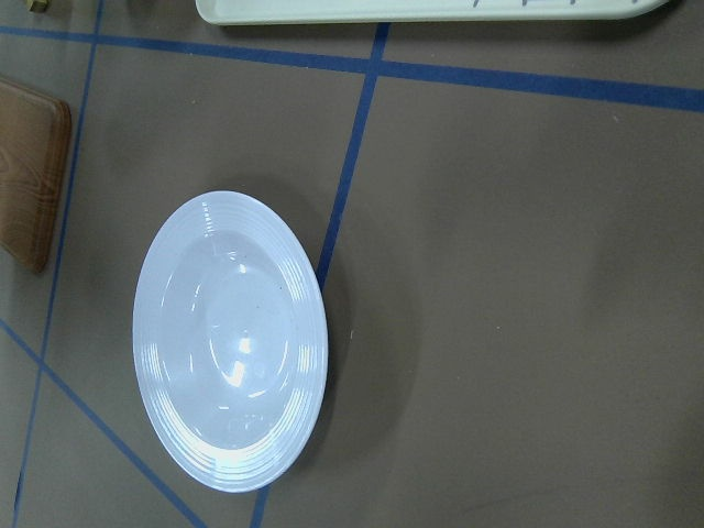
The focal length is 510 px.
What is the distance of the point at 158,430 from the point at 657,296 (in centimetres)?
37.8

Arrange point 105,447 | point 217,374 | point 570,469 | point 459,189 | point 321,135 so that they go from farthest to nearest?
point 105,447
point 217,374
point 321,135
point 459,189
point 570,469

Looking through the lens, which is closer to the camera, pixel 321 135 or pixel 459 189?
pixel 459 189

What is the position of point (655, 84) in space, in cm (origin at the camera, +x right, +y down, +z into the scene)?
(14.6, -8.6, 24.4)

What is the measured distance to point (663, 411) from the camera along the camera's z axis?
0.786 feet

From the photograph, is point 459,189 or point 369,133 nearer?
point 459,189

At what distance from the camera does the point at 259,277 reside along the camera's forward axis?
1.279ft

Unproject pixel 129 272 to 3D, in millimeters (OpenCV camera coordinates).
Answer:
(-228, 10, 520)

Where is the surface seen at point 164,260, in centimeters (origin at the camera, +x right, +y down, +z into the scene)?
(-15.8, -0.2, 42.7)

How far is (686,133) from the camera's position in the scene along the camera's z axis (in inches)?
9.28

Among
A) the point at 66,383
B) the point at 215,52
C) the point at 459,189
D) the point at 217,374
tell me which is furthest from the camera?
the point at 66,383

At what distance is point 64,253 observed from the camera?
60.6 cm

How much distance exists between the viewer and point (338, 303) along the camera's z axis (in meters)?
0.36

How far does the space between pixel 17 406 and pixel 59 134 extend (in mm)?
372

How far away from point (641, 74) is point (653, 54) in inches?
0.39

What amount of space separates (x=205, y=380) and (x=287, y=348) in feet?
0.30

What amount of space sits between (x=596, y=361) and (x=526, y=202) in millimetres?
90

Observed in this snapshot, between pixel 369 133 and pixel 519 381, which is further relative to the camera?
pixel 369 133

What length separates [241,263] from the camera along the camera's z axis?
0.40 meters

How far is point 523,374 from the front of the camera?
0.28 m

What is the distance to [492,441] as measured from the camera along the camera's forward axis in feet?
0.95

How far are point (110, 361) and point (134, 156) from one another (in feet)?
0.71

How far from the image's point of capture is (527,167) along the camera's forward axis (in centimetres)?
28.0
